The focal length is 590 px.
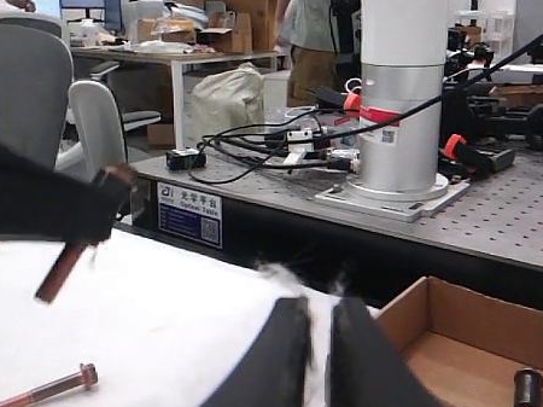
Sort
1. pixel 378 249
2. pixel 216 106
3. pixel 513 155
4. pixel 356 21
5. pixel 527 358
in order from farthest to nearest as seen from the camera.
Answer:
pixel 216 106, pixel 356 21, pixel 513 155, pixel 378 249, pixel 527 358

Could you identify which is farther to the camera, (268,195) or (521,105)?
(521,105)

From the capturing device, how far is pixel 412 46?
0.634m

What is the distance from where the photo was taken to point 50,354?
51.6cm

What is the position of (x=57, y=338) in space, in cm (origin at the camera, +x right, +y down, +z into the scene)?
(-18.6, 11.8, 53.9)

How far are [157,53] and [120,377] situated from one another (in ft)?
10.357

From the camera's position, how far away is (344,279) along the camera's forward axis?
0.651 metres

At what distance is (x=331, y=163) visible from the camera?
0.753 m

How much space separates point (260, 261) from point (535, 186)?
370 millimetres

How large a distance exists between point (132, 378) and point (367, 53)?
16.76 inches

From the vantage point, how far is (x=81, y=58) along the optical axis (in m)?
3.620

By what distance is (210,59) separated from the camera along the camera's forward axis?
3.507m

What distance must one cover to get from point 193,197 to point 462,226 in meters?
0.355

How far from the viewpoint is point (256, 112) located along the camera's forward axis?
3.151 m

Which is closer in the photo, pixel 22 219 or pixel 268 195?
pixel 22 219

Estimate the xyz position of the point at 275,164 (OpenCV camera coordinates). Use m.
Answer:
(0.006, -0.053, 0.808)

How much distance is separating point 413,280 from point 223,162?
14.87 inches

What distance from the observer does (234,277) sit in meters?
0.646

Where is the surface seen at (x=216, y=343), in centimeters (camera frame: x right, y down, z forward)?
(-4.7, 12.1, 52.0)

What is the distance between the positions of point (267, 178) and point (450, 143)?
0.254 meters

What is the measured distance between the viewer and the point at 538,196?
706mm

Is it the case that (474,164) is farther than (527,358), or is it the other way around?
(474,164)

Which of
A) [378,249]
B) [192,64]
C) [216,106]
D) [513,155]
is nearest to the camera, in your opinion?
[378,249]
